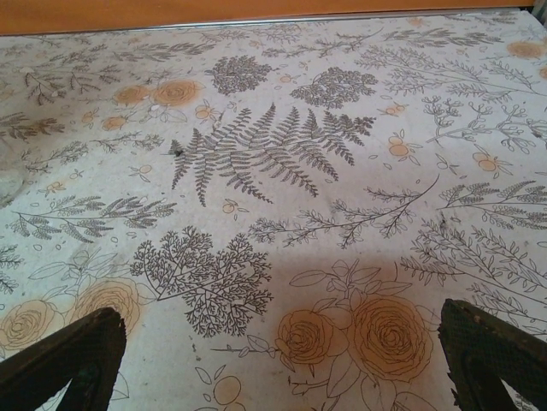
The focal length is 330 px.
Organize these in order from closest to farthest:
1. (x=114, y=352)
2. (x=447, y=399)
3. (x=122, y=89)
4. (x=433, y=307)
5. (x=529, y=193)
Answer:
(x=114, y=352)
(x=447, y=399)
(x=433, y=307)
(x=529, y=193)
(x=122, y=89)

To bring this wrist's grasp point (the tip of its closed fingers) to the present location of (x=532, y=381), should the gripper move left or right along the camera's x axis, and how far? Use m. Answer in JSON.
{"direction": "right", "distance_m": 0.046}

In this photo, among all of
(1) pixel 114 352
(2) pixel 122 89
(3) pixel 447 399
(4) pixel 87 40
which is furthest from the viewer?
(4) pixel 87 40

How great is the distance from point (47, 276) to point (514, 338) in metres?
0.22

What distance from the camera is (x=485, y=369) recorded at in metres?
0.08

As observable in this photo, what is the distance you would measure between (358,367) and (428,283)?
0.06 metres

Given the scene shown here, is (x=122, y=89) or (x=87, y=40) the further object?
(x=87, y=40)

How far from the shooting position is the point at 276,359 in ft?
0.51

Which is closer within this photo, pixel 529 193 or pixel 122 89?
pixel 529 193

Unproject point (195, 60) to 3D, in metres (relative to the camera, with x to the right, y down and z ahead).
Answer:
(-0.077, -0.144, 0.321)

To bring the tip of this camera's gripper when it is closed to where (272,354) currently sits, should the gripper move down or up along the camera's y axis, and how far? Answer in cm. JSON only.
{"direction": "down", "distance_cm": 3.7}

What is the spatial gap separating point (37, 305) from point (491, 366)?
0.21 metres

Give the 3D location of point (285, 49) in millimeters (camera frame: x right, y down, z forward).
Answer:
(11, -156, 324)

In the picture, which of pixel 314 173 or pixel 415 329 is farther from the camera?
pixel 314 173

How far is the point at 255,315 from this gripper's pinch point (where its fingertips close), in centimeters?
7.8

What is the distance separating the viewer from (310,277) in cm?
18.0

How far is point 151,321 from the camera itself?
0.559 feet

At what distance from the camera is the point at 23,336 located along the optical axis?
0.556 feet

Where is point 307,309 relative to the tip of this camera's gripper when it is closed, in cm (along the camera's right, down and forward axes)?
(1.5, 1.9, 7.4)

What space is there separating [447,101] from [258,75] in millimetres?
160

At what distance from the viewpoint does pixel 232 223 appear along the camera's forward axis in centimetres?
20.4

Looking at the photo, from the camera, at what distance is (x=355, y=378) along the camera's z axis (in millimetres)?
150

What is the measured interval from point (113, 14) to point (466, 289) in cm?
46.2

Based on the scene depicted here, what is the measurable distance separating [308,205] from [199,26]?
0.27 m

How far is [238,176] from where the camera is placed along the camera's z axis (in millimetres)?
227

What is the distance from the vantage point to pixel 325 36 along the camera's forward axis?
0.34 metres

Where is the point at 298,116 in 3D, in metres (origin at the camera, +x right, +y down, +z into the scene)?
(0.019, -0.072, 0.261)
